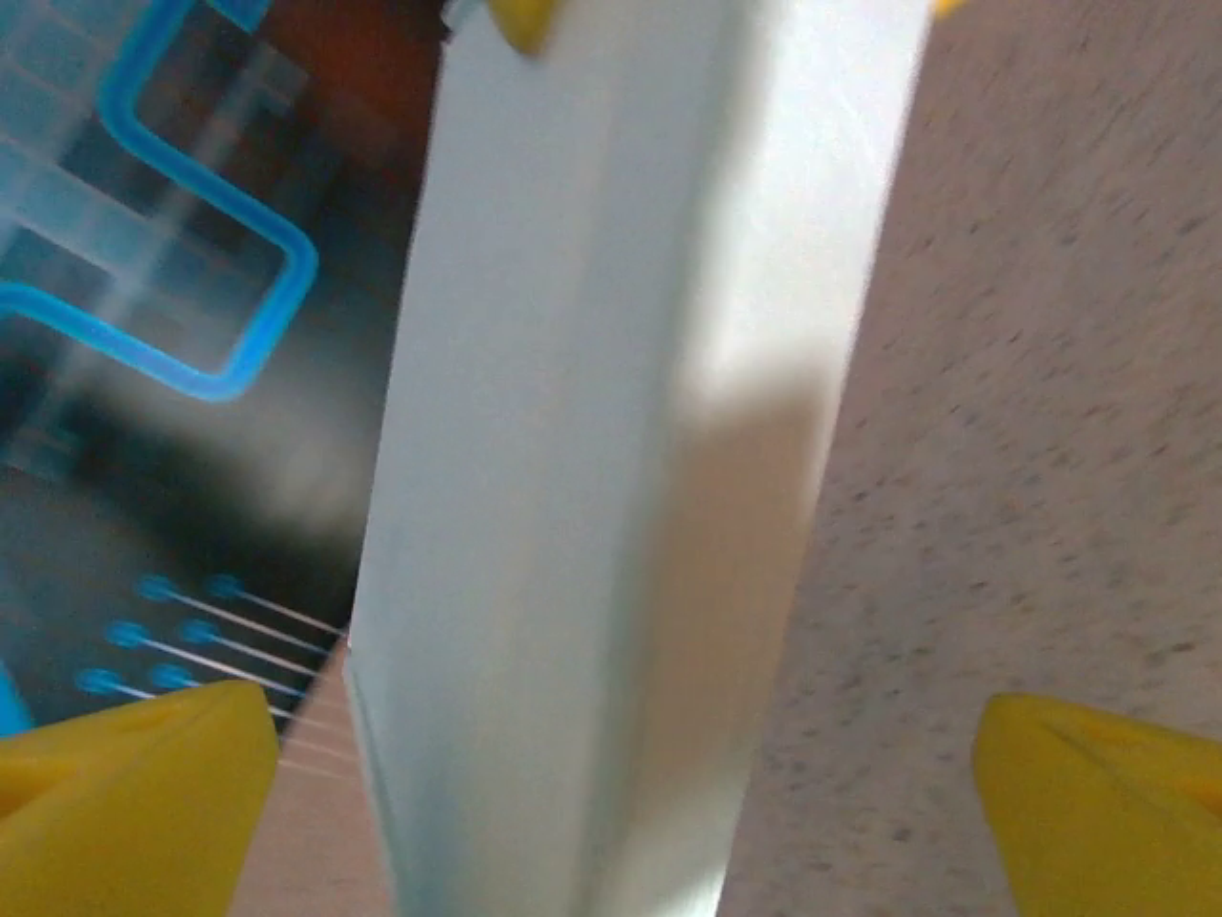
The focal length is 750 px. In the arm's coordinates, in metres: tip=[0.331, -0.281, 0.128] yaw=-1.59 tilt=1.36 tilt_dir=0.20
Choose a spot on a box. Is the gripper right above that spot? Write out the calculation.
Box: pixel (611, 480)
Spot straight below the gripper: (621, 730)
Error right in the image ≈ 0.025 m
Error up in the image ≈ 0.009 m
Image right, in the arm's axes = (cos(yaw), sin(yaw)) = (cos(-1.59), sin(-1.59)) = (-0.019, -1.000)
Image up, in the arm's axes = (-sin(yaw), cos(yaw)) = (1.000, -0.019)
Move = error right × image right + error up × image up = 0.025 × (-0.019, -1.000) + 0.009 × (1.000, -0.019) = (0.009, -0.025) m
Target = tip + move = (0.331, -0.281) + (0.009, -0.025) = (0.340, -0.306) m
Length of the move = √(0.009² + (-0.025)²) = 0.027 m
Lined up (within 0.02 m)? 0.027 ≥ 0.02, so no
